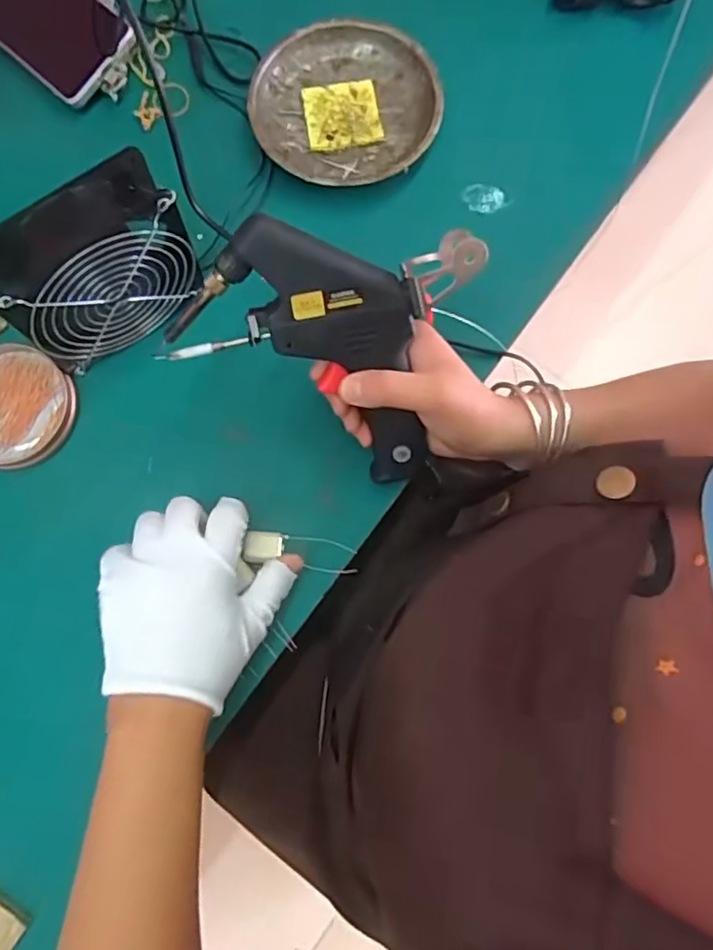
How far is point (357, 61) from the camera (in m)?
0.457
